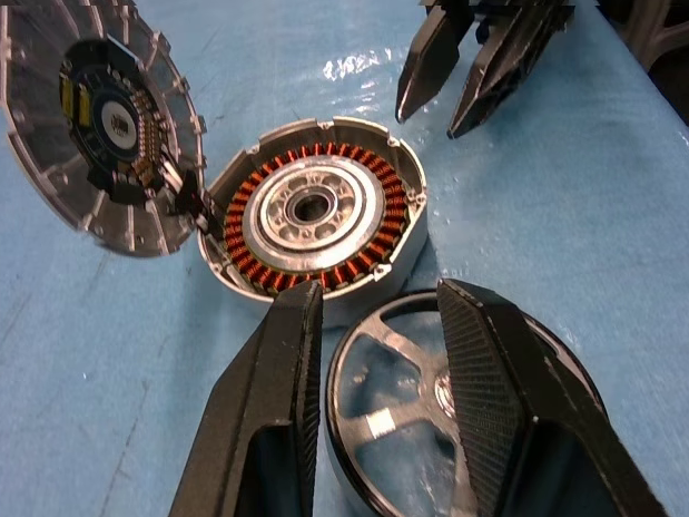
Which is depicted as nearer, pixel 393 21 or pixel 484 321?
pixel 484 321

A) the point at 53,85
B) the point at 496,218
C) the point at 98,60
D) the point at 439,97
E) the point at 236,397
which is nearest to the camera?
the point at 236,397

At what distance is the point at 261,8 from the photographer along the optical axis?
335 mm

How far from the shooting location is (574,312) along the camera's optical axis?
165mm

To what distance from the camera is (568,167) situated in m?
0.201

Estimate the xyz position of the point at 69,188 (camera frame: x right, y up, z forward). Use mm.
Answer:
(-75, 19, 118)

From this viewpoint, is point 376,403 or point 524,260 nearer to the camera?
point 376,403

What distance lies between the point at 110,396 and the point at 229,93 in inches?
7.67

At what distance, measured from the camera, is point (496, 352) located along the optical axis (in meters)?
0.072

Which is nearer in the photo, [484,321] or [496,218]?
[484,321]

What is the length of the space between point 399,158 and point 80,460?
17.8cm

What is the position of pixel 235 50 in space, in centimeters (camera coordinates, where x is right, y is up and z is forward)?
(-7.8, 14.8, 30.9)

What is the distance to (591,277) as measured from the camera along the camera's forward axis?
0.171 metres

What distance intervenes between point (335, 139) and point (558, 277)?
11.2 cm

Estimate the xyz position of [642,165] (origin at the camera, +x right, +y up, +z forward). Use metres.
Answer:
(0.135, 0.042, 0.194)

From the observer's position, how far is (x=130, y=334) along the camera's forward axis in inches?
7.75

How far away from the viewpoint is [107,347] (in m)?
0.196

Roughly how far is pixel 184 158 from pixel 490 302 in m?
0.139

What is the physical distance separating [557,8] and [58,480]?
0.919 feet

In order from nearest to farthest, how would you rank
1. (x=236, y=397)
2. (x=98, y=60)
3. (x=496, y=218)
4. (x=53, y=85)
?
(x=236, y=397) → (x=53, y=85) → (x=98, y=60) → (x=496, y=218)

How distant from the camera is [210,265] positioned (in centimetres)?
16.9

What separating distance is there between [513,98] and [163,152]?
177 mm

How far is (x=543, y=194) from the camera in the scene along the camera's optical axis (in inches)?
7.71
